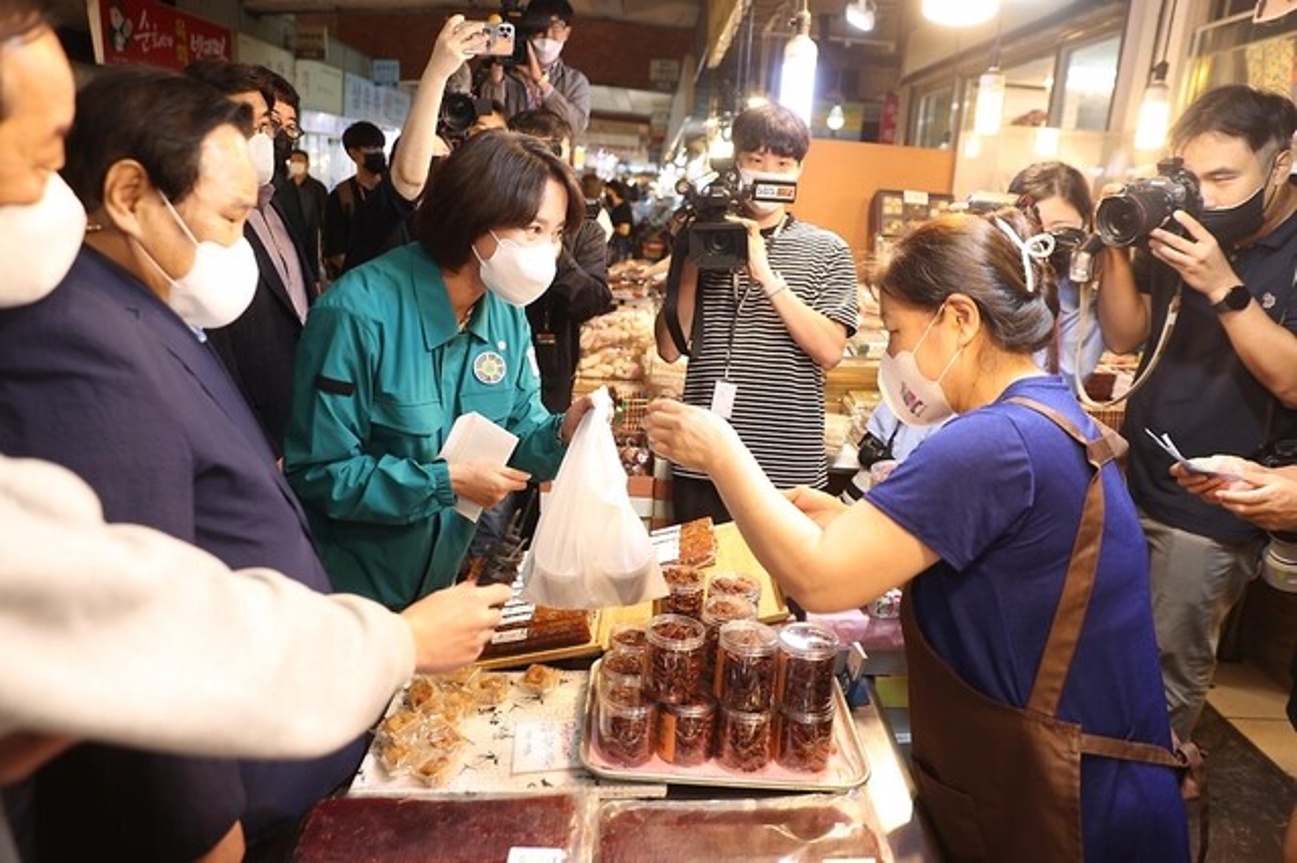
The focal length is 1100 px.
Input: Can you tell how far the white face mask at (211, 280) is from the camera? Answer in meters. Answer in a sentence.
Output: Seen from the camera, the white face mask at (211, 280) lies at a depth of 1.148m.
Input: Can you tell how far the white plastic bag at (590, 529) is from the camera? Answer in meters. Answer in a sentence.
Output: Seen from the camera, the white plastic bag at (590, 529) lies at a depth of 1.327m.
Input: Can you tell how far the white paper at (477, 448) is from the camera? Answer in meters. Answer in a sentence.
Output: Seen from the camera, the white paper at (477, 448) lies at a depth of 1.512m.
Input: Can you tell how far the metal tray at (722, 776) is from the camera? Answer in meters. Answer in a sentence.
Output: Seen from the camera, the metal tray at (722, 776) lies at a depth of 1.199m.
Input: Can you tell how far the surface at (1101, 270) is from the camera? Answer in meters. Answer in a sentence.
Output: Seen from the camera, the surface at (1101, 270) lies at a depth of 2.125m.
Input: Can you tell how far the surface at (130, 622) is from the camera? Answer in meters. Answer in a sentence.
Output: Seen from the camera, the surface at (130, 622) lies at a depth of 0.734m.
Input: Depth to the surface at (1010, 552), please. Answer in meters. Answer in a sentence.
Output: In camera coordinates, the surface at (1010, 552) has a depth of 1.132m.
